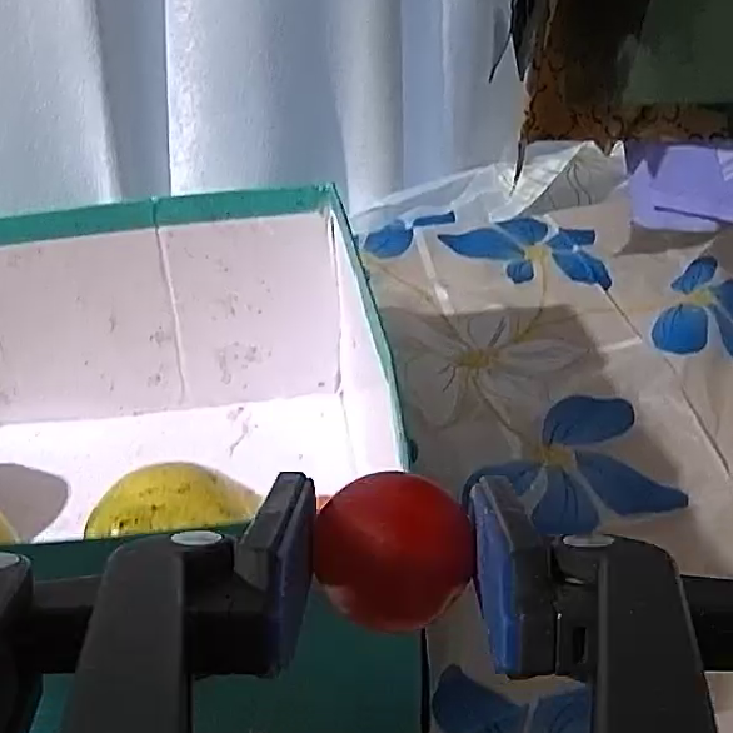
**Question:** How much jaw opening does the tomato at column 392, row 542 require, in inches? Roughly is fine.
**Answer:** Around 1 inch, I'd say.

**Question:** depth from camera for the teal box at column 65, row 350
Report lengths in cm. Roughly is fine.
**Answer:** That's 41 centimeters.

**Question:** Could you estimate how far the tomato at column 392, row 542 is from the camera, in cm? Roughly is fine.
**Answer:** The depth is 12 centimeters.

